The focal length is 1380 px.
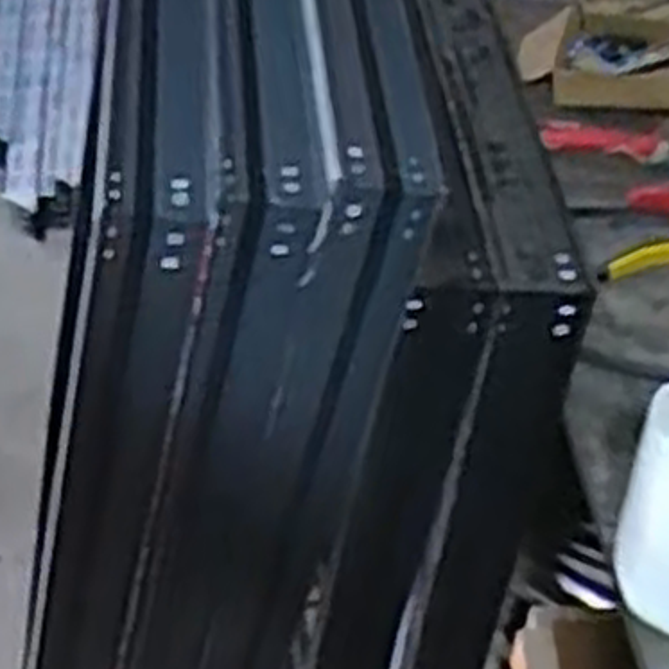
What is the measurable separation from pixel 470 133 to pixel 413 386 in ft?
0.703

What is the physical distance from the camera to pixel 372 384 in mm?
980

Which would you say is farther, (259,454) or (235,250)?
(259,454)

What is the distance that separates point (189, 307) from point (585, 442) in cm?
31.0

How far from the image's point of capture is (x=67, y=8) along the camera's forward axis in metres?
2.798

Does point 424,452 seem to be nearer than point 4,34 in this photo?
Yes

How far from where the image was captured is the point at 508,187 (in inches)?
40.38

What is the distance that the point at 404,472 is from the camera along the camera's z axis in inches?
41.23

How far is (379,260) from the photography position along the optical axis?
90.8 cm

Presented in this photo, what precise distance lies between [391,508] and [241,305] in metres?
0.249

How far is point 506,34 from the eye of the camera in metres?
1.349

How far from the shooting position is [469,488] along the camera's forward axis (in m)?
1.067

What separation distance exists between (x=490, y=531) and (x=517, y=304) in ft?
0.742

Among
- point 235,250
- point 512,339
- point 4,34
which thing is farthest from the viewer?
point 4,34

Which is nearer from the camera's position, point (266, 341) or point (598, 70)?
point (266, 341)

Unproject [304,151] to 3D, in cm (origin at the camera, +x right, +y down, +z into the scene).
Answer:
(-2.0, -11.7, 88.0)

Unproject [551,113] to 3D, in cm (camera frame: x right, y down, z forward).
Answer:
(20.2, -20.5, 127.4)

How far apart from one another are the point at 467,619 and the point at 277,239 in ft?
1.373

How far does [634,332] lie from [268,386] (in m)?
0.289

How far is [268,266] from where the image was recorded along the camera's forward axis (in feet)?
2.907

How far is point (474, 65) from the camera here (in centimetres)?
119.8

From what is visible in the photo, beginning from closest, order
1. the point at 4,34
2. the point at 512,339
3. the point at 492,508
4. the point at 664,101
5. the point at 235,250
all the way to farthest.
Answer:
the point at 235,250 → the point at 512,339 → the point at 492,508 → the point at 664,101 → the point at 4,34

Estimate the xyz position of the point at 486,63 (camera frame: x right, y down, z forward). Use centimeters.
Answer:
(13.5, -24.0, 121.2)
